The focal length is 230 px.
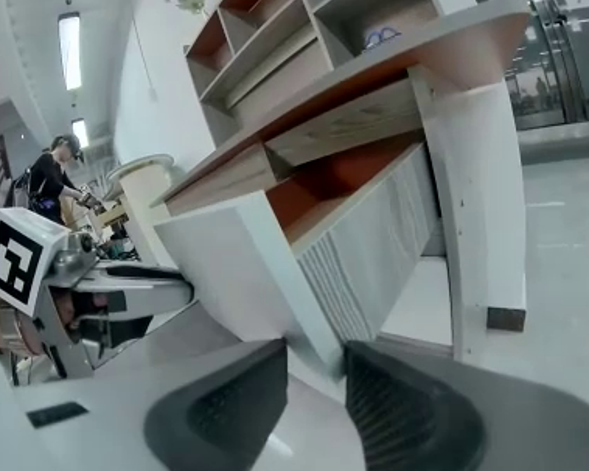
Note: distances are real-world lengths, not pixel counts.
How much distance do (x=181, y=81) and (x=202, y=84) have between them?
0.474 m

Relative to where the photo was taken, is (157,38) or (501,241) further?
(157,38)

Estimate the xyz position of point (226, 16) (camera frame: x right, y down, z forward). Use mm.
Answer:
(-195, -573, 475)

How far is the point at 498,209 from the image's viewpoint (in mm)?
352

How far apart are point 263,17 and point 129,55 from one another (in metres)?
1.726

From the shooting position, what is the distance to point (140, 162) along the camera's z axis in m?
1.008

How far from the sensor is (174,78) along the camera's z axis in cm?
102.3

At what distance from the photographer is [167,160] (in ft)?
4.072

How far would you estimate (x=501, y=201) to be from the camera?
0.342 metres

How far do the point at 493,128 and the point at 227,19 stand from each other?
2.206ft

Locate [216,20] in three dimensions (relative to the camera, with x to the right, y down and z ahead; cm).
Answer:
(-23.0, -59.0, 50.4)

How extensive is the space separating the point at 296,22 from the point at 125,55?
6.890 feet

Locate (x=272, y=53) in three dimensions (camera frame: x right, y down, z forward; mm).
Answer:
(-64, -458, 506)

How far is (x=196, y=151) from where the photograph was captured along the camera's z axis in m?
1.171

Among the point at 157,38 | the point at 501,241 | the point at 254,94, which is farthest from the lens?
the point at 157,38

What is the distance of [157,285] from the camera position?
0.222 m

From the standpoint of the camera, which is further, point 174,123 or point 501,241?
point 174,123

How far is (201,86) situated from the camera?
678 millimetres

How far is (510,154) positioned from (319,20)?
427mm

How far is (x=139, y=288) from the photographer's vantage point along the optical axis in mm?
216

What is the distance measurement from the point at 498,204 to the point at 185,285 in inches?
20.39

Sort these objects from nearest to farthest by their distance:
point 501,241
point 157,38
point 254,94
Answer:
point 501,241, point 254,94, point 157,38
